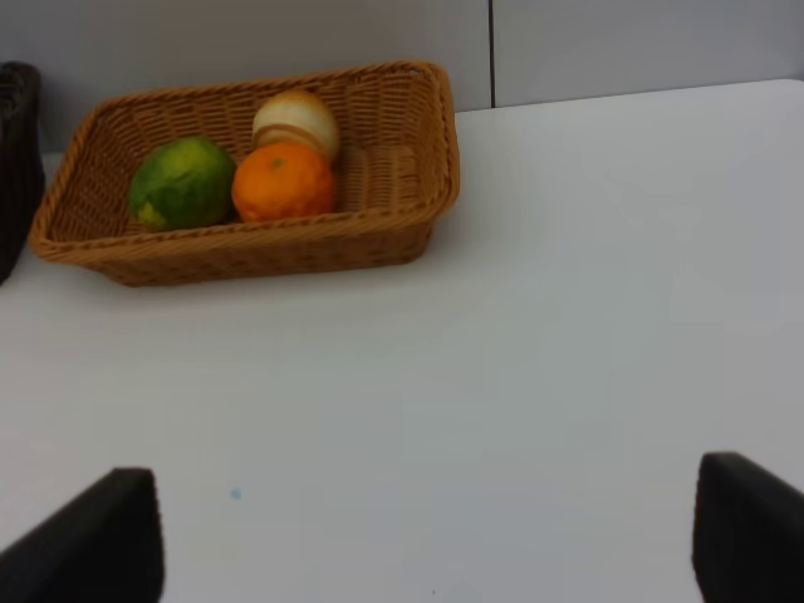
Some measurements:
Measured at the fingertips, my distance to the tan basket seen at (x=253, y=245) is 39.3cm.
